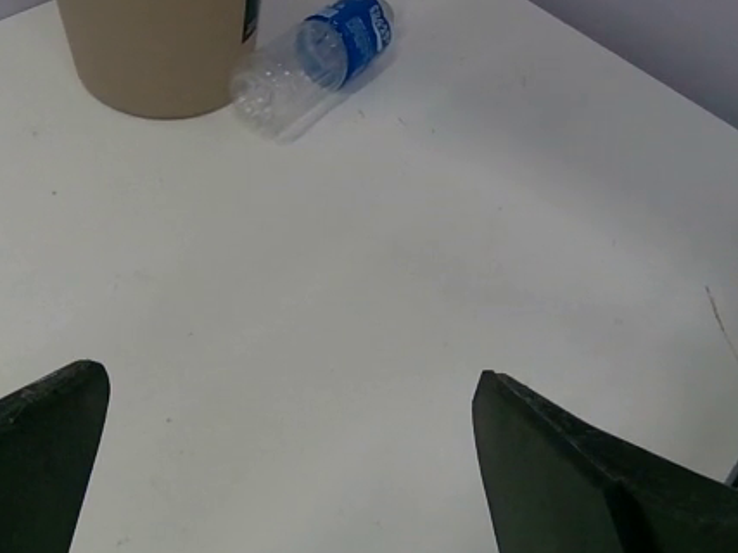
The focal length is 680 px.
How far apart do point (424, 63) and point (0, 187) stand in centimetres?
40.2

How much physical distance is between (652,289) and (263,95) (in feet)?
1.157

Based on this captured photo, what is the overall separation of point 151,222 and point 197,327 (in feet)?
0.328

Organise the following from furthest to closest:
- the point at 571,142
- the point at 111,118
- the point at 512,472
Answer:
the point at 571,142 > the point at 111,118 > the point at 512,472

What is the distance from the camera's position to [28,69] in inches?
22.59

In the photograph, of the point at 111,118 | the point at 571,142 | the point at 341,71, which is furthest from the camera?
the point at 571,142

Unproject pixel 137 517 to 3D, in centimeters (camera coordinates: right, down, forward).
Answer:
(-13.4, 13.9, 37.7)

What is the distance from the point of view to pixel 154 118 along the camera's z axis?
1.853ft

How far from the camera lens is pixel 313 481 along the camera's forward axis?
41.0cm

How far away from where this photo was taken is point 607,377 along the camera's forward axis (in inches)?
19.56

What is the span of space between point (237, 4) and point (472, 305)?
284 millimetres

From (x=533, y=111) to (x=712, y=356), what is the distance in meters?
0.275

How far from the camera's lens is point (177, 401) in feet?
1.387

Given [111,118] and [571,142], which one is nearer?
[111,118]

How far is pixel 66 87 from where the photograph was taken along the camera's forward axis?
0.570m

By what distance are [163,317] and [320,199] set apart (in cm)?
16.2

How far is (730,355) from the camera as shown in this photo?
0.531 metres

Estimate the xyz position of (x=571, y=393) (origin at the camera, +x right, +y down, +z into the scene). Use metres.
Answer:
(0.140, 0.082, 0.483)

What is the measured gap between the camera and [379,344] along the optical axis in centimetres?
47.7

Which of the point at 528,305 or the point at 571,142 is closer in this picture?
the point at 528,305

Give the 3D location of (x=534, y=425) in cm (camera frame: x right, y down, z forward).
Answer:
(2.6, 2.4, 11.1)

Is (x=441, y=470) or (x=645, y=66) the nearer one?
(x=441, y=470)

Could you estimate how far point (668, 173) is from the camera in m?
0.642
